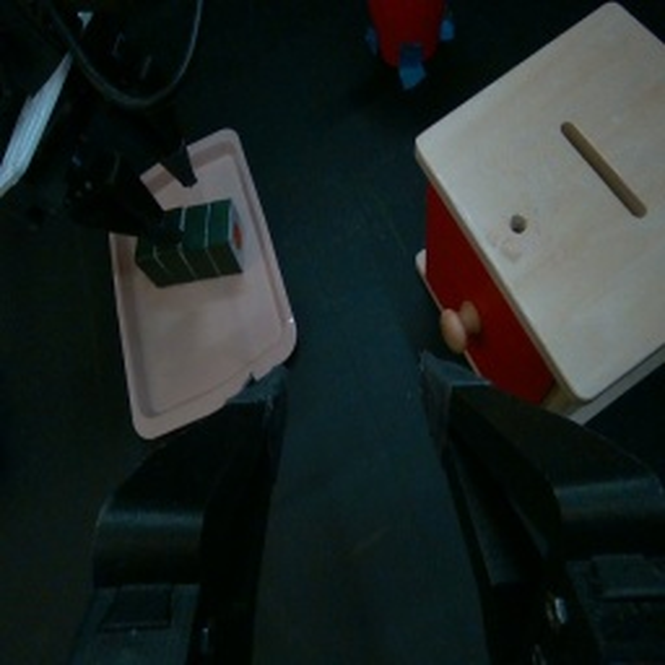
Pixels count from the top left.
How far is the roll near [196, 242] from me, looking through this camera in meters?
Roughly 0.332 m.
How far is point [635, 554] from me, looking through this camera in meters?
Roughly 0.056 m.
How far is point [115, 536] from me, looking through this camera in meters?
Roughly 0.058 m.
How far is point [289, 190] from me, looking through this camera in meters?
Roughly 0.393 m.
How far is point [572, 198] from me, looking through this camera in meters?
Roughly 0.210 m.
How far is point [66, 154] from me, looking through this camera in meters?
Roughly 0.230 m.
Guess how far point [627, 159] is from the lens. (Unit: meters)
It's about 0.211 m away.
